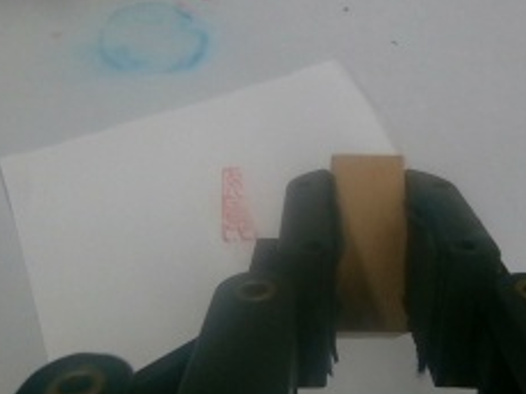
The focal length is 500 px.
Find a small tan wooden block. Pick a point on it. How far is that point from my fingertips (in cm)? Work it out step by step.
Where the fingertips would meet: at (365, 228), depth ~ 11.2 cm
Small tan wooden block: at (369, 175), depth ~ 10.3 cm
Ahead = object depth - fingertip depth = 10.3 - 11.2 = -0.9 cm
Right of the fingertips ~ 0.0 cm
Down from the fingertips ~ -1.1 cm
Total distance = sqrt(ahead**2 + right**2 + down**2) = sqrt((-0.9)**2 + 0.0**2 + (-1.1)**2) = 1.4 cm
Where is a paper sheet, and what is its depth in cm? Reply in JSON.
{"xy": [147, 200], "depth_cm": 19.0}
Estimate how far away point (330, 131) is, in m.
0.216
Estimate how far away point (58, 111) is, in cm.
20.4
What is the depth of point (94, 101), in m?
0.208
